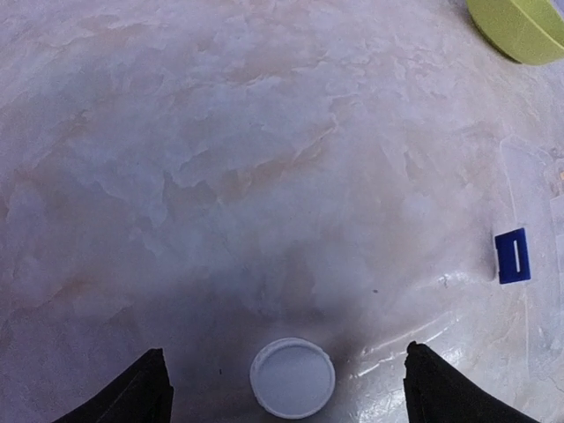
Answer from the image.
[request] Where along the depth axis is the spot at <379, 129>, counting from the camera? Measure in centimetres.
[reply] 14.3
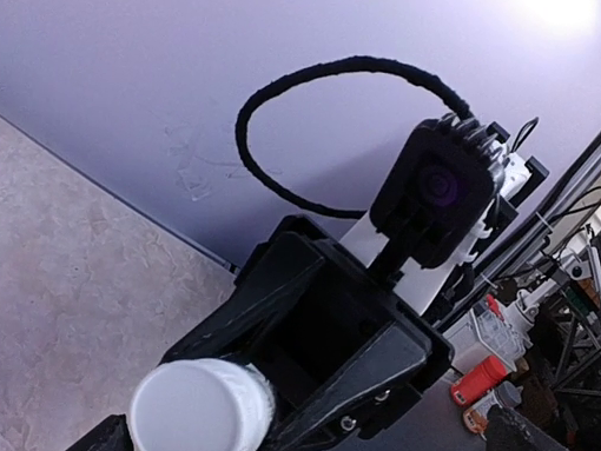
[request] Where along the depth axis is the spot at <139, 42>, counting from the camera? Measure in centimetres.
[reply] 55.8
